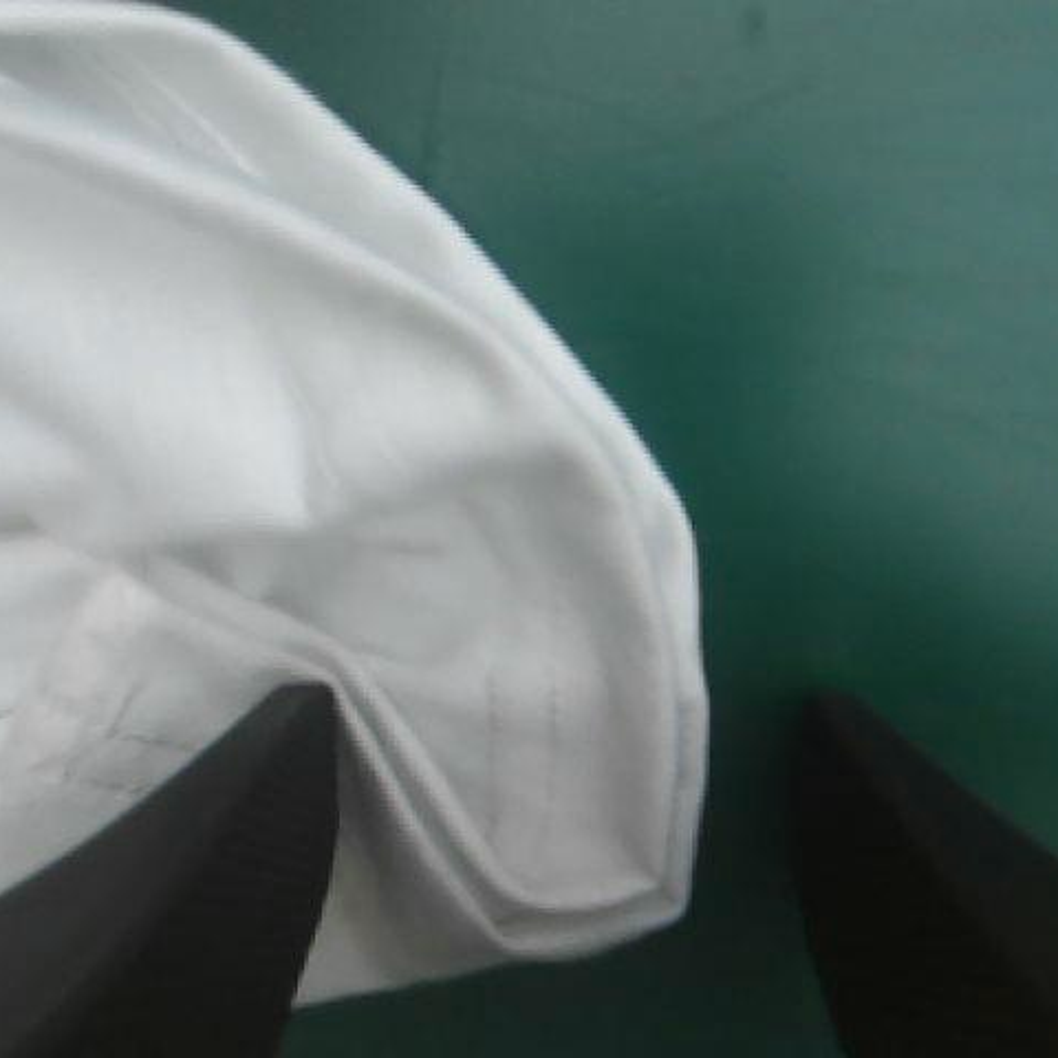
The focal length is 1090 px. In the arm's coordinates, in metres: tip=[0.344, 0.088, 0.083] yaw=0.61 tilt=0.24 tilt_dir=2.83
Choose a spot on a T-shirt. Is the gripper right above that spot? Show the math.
T-shirt: pixel (556, 838)
Going straight down, the gripper lands at: (564, 764)
Offset right in the image ≈ -0.001 m
Offset up in the image ≈ -0.008 m
Image right, in the arm's axes = (cos(yaw), sin(yaw)) = (cos(0.61), sin(0.61)) = (0.820, 0.573)
Image up, in the arm's axes = (-sin(yaw), cos(yaw)) = (-0.573, 0.820)
Move = offset right × image right + offset up × image up = -0.001 × (0.820, 0.573) + (-0.008) × (-0.573, 0.820) = (0.004, -0.007) m
New position = tip + move = (0.344, 0.088) + (0.004, -0.007) = (0.348, 0.081) m
Length of the move = √(0.004² + (-0.007)²) = 0.008 m
Lined up (within 0.02 m)? 0.008 < 0.02, so yes
